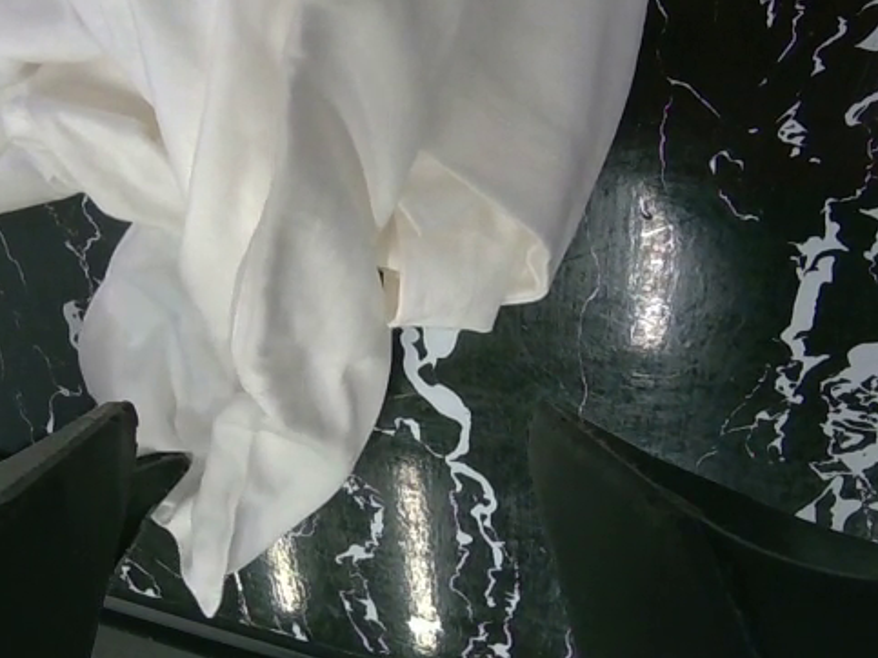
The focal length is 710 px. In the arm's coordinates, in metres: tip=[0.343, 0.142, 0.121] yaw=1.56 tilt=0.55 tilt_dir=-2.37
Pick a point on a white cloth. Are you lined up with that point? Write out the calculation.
White cloth: at (324, 80)
Where the gripper would land: (435, 277)
Error right in the image ≈ -0.016 m
Error up in the image ≈ 0.062 m
Image right, in the arm's axes = (cos(yaw), sin(yaw)) = (cos(1.56), sin(1.56)) = (0.011, 1.000)
Image up, in the arm's axes = (-sin(yaw), cos(yaw)) = (-1.000, 0.011)
Move = error right × image right + error up × image up = -0.016 × (0.011, 1.000) + 0.062 × (-1.000, 0.011) = (-0.062, -0.015) m
Target = tip + move = (0.343, 0.142) + (-0.062, -0.015) = (0.281, 0.127) m
Distance to move = √((-0.062)² + (-0.015)²) = 0.064 m
Lined up (within 0.02 m)? 0.064 ≥ 0.02, so no
